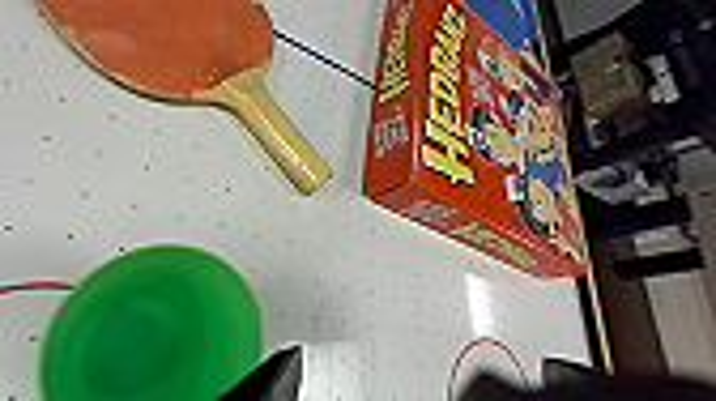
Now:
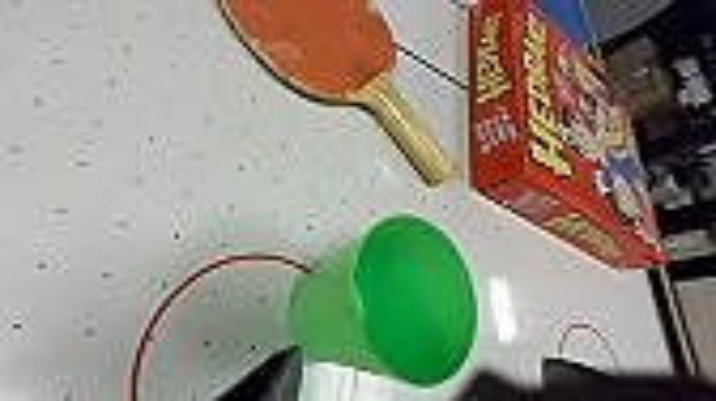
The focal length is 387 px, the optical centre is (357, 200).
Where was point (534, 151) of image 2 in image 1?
[426, 157]
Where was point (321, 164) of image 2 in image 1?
[152, 173]
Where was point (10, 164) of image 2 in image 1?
out of view
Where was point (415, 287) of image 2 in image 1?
[223, 322]
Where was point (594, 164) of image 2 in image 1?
[507, 168]
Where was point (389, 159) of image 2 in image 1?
[254, 165]
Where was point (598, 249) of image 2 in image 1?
[513, 258]
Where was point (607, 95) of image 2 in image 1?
[537, 94]
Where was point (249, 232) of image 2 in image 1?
[31, 257]
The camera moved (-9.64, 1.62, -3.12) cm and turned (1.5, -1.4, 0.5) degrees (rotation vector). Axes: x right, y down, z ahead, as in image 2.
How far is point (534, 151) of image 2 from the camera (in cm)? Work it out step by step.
In image 1: (426, 157)
Lens distortion: small
Corrected for the turn = (426, 157) rotated by (-1.5, 1.4, -0.5) degrees = (435, 166)
Disparity in x = 435 − 534 = -99 px
Pixels from centre = 435 − 357 = 78 px
Depth = (focal length × move right − pixels from centre × move ahead) / disparity = (387 × (-9.64) − 78 × (-3.12)) / (-99) = (-3730.68 − (-243.36)) / (-99) = -3487.32 / (-99) = 35.2 cm
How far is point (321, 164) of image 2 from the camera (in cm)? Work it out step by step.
In image 1: (152, 173)
Lens distortion: small
Corrected for the turn = (152, 173) rotated by (-1.5, 1.4, -0.5) degrees = (164, 185)
Disparity in x = 164 − 321 = -157 px
Pixels from centre = 164 − 357 = -193 px
Depth = (focal length × move right − pixels from centre × move ahead) / disparity = (387 × (-9.64) − (-193) × (-3.12)) / (-157) = (-3730.68 − 602.16) / (-157) = -4332.84 / (-157) = 27.6 cm
